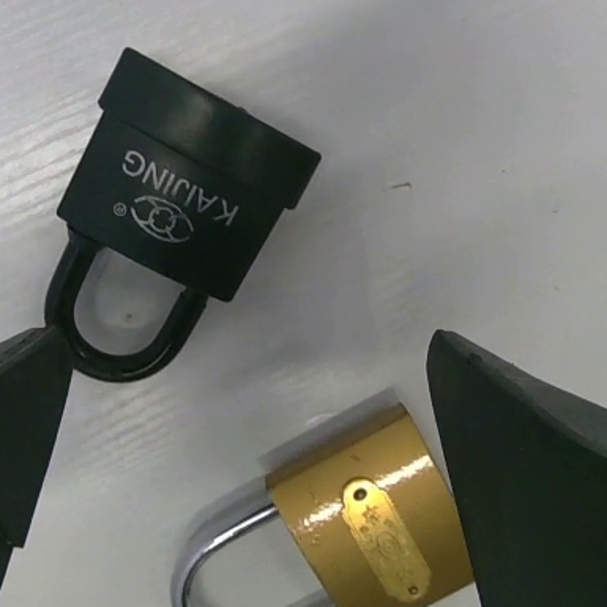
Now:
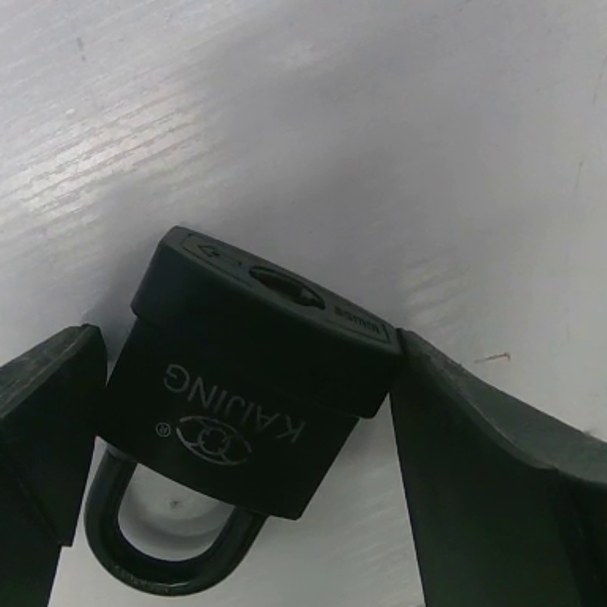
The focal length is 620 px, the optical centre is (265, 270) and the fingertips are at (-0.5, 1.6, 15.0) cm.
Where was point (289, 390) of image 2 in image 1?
[224, 174]
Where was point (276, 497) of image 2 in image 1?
[213, 277]
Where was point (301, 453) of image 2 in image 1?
[235, 236]
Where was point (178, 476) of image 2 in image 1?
[132, 254]
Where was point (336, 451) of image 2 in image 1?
[264, 238]
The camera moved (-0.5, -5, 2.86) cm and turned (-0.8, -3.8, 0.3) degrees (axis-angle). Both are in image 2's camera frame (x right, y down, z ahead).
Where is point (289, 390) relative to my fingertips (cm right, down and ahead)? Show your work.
In image 1: (224, 174)
Lens distortion: small
Without the rotation = (224, 174) rotated by (0.8, 3.8, -0.3) degrees = (265, 165)
Parallax in y = 165 - 390 = -225 px
Pixels from centre = 165 - 270 = -105 px
Depth = (focal length * move down - pixels from centre * move ahead) / parallax = (620 * (-5) - (-105) * 2.86) / (-225) = (-3100 - (-300.3)) / (-225) = -2799.7 / (-225) = 12.4 cm
Right of the camera = (x - centre x) * depth / focal length = (289 - 265) * 12.4 / 620 = 0.5 cm
Down from the camera = (y - centre y) * depth / focal length = (390 - 270) * 12.4 / 620 = 2.4 cm
Offset = (right, down, depth) - fingertips = (0.5, 2.4, 12.4) - (-0.5, 1.6, 15.0) = (1.0, 0.8, -2.6) cm
Between the fingers? maybe
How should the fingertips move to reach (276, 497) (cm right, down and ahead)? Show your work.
In image 1: (213, 277)
Lens distortion: small
Without the rotation = (213, 277) rotated by (0.8, 3.8, -0.3) degrees = (254, 268)
Parallax in y = 268 - 497 = -229 px
Pixels from centre = 268 - 270 = -2 px
Depth = (focal length * move down - pixels from centre * move ahead) / parallax = (620 * (-5) - (-2) * 2.86) / (-229) = (-3100 - (-5.72)) / (-229) = -3094.28 / (-229) = 13.5 cm
Right of the camera = (x - centre x) * depth / focal length = (276 - 265) * 13.5 / 620 = 0.2 cm
Down from the camera = (y - centre y) * depth / focal length = (497 - 270) * 13.5 / 620 = 4.9 cm
Offset = (right, down, depth) - fingertips = (0.2, 4.9, 13.5) - (-0.5, 1.6, 15.0) = (0.7, 3.3, -1.5) cm
Between the fingers? maybe
